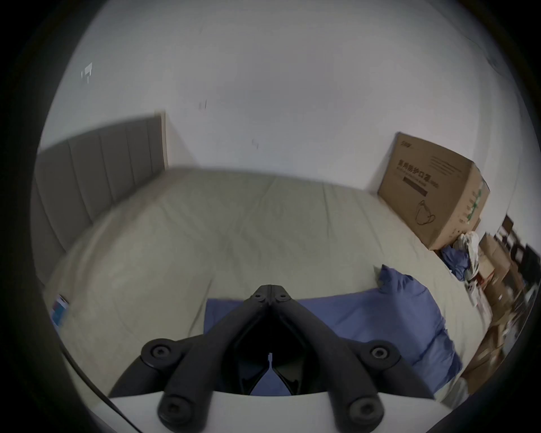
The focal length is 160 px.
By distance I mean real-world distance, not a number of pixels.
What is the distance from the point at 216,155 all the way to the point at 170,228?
0.62 metres

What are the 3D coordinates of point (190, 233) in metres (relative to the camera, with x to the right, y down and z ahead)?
(-0.232, 0.048, 0.423)

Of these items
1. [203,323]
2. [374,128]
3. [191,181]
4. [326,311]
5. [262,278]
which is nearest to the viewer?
[203,323]

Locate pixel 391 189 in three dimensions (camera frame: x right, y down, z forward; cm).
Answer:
(81.6, -18.8, 87.1)

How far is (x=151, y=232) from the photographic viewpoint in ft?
1.29

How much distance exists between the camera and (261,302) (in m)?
0.08

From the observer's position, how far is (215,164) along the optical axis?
0.93 meters

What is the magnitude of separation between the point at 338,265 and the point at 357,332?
19.2 centimetres

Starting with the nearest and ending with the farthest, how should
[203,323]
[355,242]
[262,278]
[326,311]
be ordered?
1. [203,323]
2. [326,311]
3. [262,278]
4. [355,242]

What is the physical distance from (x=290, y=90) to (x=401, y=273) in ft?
3.23

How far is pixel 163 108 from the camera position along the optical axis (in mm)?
692

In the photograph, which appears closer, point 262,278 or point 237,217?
point 262,278

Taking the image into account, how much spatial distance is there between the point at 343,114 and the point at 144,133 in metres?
1.11

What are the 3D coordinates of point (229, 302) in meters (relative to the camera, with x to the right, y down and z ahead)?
(-0.082, 0.169, 0.280)

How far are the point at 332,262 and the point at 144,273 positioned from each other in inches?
19.03

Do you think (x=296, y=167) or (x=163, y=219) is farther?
(x=296, y=167)

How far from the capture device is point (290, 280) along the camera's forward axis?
347 millimetres

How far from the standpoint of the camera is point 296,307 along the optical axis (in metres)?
0.08

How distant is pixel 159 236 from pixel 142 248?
0.219 feet

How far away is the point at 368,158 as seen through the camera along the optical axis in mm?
897

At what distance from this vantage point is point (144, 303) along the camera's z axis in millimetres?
227

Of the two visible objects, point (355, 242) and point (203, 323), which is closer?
point (203, 323)

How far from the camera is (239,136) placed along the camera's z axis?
2.754 ft
